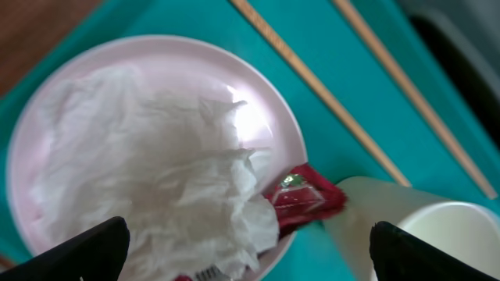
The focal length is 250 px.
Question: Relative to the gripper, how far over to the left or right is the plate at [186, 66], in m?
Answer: Looks like 0.04 meters to the left.

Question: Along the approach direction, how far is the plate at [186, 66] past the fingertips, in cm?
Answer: Roughly 10 centimeters.

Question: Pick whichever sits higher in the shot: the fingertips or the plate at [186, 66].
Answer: The plate at [186, 66] is higher in the shot.

